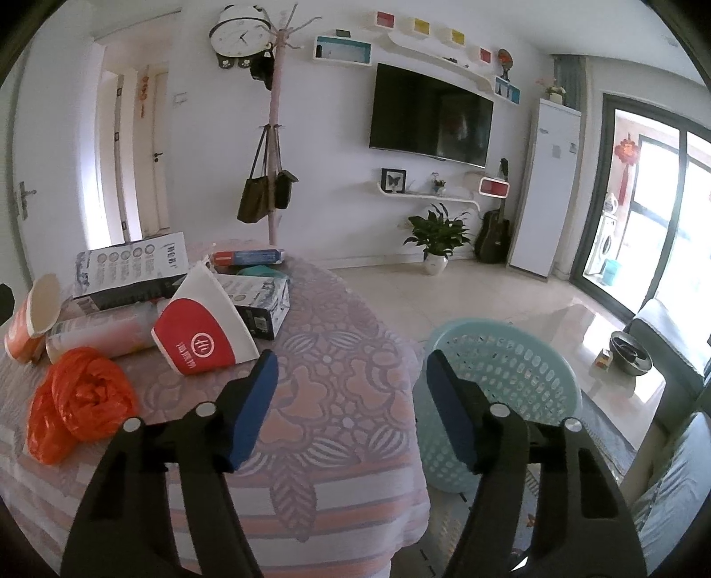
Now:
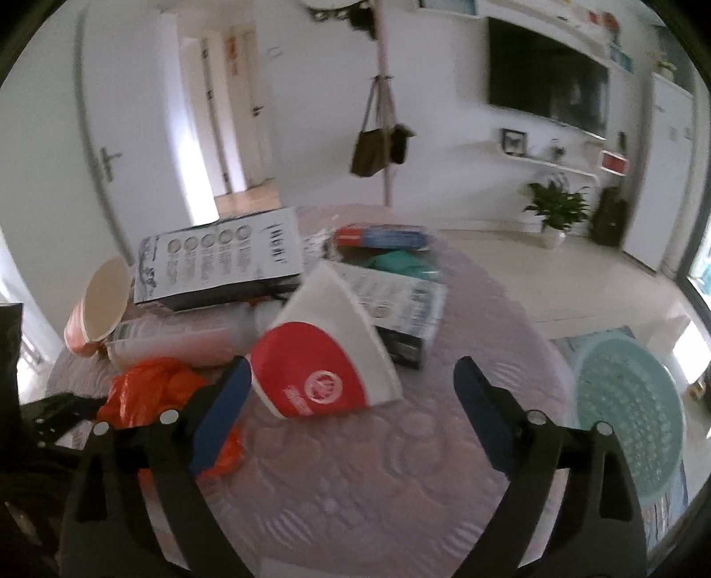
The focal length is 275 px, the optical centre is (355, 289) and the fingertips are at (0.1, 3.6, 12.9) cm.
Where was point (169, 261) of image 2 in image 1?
[98, 268]
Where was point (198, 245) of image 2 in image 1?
[119, 257]
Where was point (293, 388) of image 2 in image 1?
[183, 345]
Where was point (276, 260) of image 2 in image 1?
[170, 266]
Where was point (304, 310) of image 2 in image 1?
[187, 291]
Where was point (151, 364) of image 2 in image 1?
[77, 351]
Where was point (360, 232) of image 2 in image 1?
[231, 254]
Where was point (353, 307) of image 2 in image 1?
[219, 289]
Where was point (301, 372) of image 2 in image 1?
[187, 333]
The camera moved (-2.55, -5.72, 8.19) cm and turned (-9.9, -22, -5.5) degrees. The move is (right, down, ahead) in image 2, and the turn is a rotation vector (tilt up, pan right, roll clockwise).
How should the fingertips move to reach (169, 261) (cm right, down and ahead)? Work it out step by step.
Match in image 1: (98, 268)
Lens distortion: too large to triangulate
Depth: about 16.8 cm
Right of the camera: about -13.7 cm
Down from the camera: about -2.0 cm
From the fingertips = (right, down, depth) - fingertips = (-13.7, -2.0, 16.8) - (0.1, 3.6, 12.9) = (-13.8, -5.6, 3.9) cm
Between the fingers? no
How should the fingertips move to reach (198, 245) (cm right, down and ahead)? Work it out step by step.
Match in image 1: (119, 257)
Lens distortion: too large to triangulate
Depth: about 17.8 cm
Right of the camera: about -11.6 cm
Down from the camera: about -3.3 cm
From the fingertips = (right, down, depth) - fingertips = (-11.6, -3.3, 17.8) - (0.1, 3.6, 12.9) = (-11.7, -6.9, 4.9) cm
Between the fingers? no
